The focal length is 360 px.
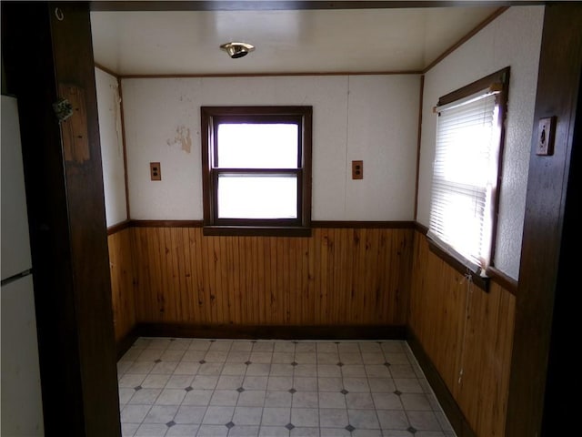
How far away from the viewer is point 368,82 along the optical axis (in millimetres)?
3082

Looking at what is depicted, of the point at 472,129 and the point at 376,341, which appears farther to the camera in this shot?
the point at 376,341

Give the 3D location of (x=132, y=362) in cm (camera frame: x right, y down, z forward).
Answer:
(-133, 121, 304)

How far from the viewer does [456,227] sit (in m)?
2.29

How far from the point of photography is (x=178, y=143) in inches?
126

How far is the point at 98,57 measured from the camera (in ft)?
8.52

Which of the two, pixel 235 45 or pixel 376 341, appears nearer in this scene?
pixel 235 45

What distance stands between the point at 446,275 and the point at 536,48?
4.77 feet

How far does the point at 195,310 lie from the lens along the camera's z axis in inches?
134

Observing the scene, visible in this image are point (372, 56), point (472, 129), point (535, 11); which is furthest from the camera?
point (372, 56)

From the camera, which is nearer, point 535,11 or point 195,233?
point 535,11

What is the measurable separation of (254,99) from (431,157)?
5.11 ft

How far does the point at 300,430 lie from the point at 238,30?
7.97 ft

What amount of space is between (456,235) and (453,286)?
1.13 ft

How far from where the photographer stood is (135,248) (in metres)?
3.35

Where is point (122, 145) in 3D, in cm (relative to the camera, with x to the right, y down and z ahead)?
(-148, -64, 318)

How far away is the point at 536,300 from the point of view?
104 centimetres

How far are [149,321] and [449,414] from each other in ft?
8.66

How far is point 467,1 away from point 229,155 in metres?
2.59

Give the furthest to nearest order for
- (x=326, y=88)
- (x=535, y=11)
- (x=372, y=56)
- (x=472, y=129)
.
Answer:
(x=326, y=88)
(x=372, y=56)
(x=472, y=129)
(x=535, y=11)

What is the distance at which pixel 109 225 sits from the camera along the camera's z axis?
2959 mm

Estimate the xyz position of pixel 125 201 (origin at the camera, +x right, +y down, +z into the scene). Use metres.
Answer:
(-1.49, -0.15, 3.27)

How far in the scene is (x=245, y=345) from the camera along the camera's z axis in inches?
130
